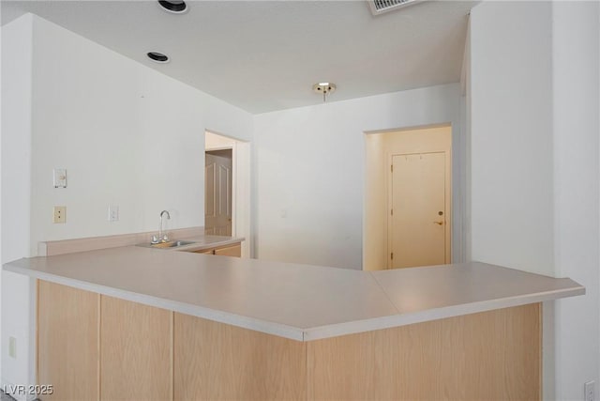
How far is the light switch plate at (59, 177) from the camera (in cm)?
191.5
